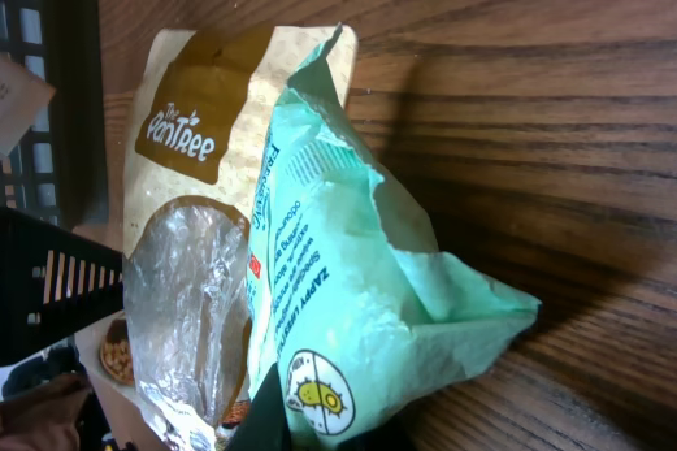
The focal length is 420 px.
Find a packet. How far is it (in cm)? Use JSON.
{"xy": [212, 86], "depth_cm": 17.3}
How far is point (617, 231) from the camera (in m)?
0.080
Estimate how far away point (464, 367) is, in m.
0.067
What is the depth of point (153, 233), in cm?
19.0
